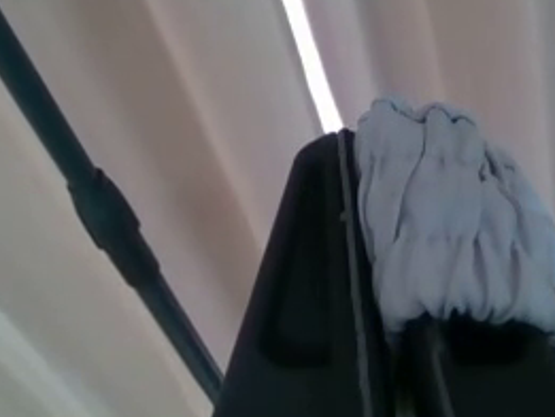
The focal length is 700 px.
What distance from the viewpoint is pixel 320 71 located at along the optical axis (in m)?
0.652

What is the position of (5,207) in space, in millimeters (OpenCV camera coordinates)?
(-274, -2, 716)

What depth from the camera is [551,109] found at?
70.1 cm

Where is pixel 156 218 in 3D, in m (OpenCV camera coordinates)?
(-0.128, 0.009, 0.745)

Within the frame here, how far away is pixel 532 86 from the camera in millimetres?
678

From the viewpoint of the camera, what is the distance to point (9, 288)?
78.6cm

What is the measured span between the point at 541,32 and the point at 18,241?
0.567m

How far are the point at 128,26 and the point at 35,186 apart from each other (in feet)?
0.662

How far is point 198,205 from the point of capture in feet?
2.531

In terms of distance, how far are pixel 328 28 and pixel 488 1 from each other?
15.0cm

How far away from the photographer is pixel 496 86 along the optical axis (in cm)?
69.0

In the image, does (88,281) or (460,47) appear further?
(88,281)

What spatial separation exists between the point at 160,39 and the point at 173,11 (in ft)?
0.104

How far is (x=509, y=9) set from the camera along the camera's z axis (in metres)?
0.623

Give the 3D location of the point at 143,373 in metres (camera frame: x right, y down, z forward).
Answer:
(-0.179, 0.219, 0.947)

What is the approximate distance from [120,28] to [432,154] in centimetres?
51.3

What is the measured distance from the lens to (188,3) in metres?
0.603

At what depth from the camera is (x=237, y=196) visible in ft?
2.581

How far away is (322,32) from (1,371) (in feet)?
2.036
